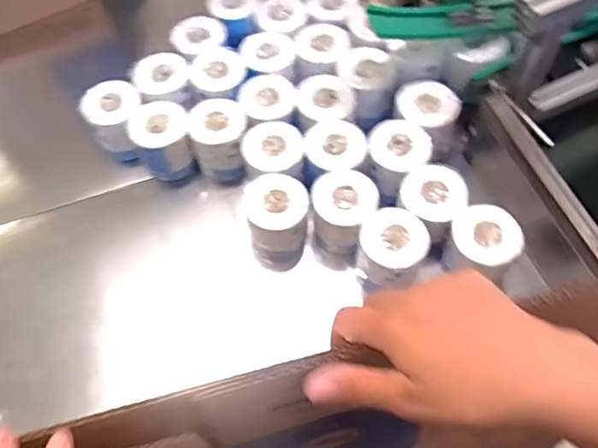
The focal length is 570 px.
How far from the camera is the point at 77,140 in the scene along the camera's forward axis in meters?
1.309

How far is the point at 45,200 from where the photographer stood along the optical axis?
4.171 ft

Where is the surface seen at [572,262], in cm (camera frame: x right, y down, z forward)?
(42.6, 6.0, 89.8)

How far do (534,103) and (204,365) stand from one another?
2.703 ft

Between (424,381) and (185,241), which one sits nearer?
(424,381)

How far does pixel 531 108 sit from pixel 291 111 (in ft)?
1.389

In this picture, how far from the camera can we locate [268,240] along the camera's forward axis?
0.895 metres

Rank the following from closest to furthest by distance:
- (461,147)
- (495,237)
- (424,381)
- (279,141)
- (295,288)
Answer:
(424,381) → (495,237) → (279,141) → (461,147) → (295,288)

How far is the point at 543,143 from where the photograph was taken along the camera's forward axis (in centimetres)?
91.8

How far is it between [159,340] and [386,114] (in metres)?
0.644

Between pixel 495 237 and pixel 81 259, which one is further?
pixel 81 259

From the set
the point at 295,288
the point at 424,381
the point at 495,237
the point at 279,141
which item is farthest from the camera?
the point at 295,288

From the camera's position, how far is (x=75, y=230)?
109.3 cm

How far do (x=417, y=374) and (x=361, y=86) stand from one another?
0.765 metres

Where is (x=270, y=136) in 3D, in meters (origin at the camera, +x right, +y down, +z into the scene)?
(-0.047, -0.144, 0.935)

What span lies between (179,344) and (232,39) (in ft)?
2.049

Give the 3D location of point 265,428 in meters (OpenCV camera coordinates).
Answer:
(-0.022, 0.133, 0.369)

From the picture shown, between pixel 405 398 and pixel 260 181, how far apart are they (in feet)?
2.016

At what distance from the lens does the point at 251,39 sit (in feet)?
3.404

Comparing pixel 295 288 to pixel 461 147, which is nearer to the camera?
pixel 461 147

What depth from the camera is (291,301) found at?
3.817 ft

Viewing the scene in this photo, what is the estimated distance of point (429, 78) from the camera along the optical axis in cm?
101.9

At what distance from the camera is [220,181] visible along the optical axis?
103.7 cm
